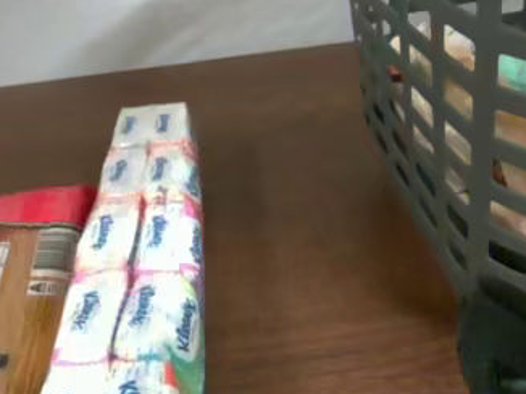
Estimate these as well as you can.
How far is it from the fingertips to the tissue pack at (141,267)?
It's 17.6 centimeters.

For alignment with the red-topped cracker packet at (4,299), what lateral step should the arm take?
My estimate is 11.6 centimeters left.

